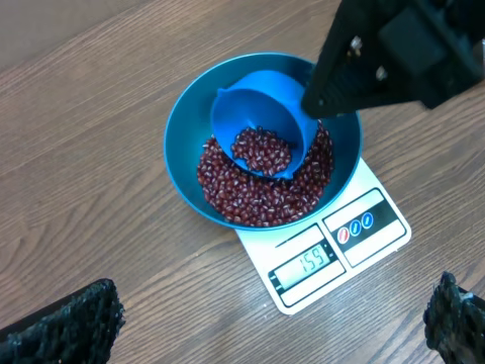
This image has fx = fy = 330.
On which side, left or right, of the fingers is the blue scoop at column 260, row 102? Left
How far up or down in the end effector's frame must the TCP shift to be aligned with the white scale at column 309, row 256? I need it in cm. Down 13.3 centimetres
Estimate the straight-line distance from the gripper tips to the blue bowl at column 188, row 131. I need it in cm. 24.2 centimetres
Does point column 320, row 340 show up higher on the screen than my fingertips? No
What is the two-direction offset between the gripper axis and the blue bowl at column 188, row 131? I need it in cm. Left 8.6 centimetres, down 2.0 centimetres
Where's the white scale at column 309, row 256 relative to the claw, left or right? Right
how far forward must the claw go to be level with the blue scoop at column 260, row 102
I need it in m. 0.207 metres
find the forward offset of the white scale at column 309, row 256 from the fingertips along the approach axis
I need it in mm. 185 millimetres
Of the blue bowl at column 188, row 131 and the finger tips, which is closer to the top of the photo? The blue bowl at column 188, row 131
